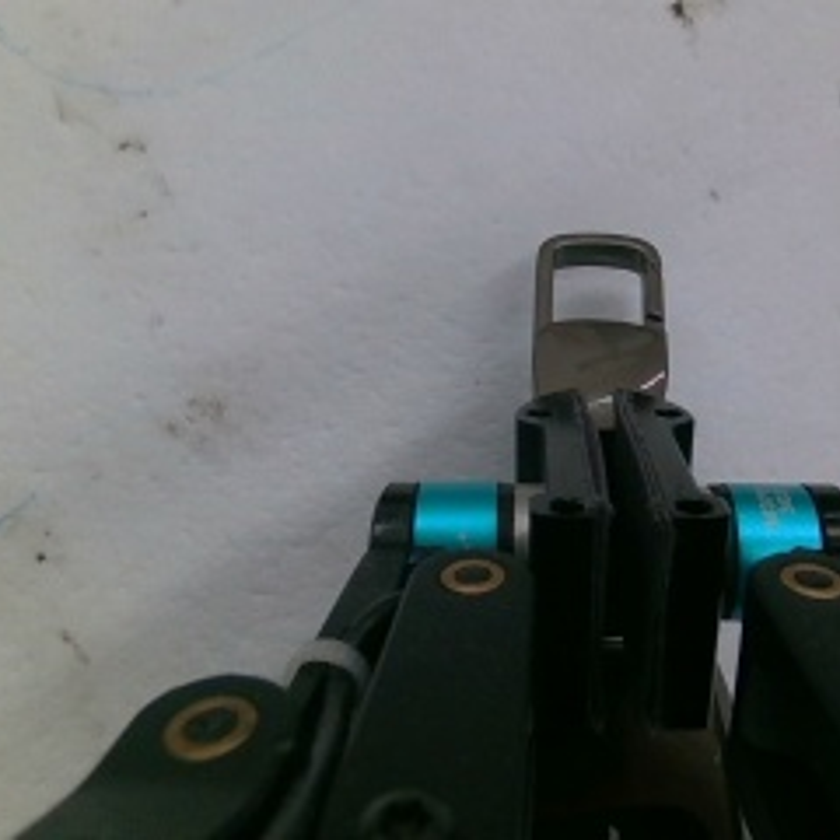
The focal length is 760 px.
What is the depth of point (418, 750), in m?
0.052
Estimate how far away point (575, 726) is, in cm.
8.3
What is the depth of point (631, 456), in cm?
9.1
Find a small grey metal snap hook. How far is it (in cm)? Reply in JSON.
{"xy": [600, 334], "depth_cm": 11.9}
